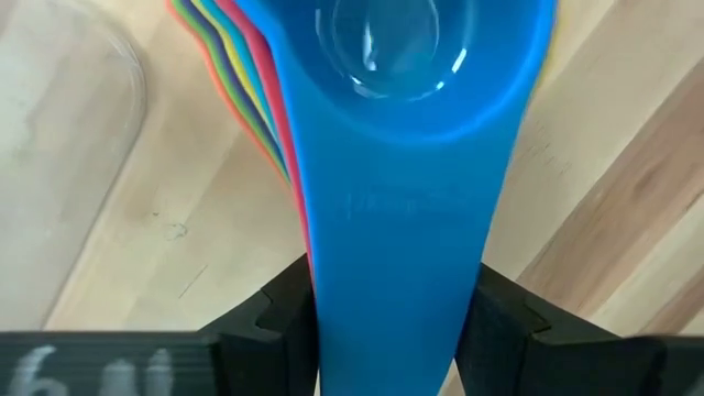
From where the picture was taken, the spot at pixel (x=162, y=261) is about 6 inches away.
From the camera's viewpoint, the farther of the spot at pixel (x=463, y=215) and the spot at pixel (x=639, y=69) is the spot at pixel (x=639, y=69).
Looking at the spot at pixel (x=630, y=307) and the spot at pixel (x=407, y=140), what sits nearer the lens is the spot at pixel (x=407, y=140).
